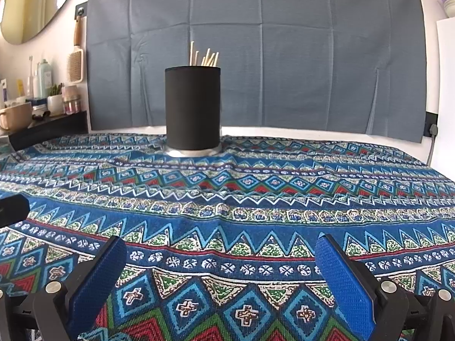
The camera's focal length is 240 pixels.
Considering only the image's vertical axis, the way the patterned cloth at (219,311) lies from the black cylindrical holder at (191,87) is down.
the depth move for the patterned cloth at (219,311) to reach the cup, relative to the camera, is farther
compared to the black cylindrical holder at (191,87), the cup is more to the left in this shot.
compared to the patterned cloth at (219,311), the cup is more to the left in this shot.
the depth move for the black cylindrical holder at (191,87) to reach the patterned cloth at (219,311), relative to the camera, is closer
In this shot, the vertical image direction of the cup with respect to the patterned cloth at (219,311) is up.
